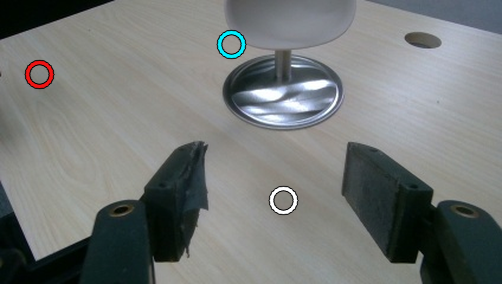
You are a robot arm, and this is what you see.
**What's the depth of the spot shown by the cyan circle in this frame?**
40.0 cm

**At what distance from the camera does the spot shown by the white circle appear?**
22.3 cm

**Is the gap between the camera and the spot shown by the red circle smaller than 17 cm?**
No

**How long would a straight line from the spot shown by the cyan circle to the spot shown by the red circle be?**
28.5 cm

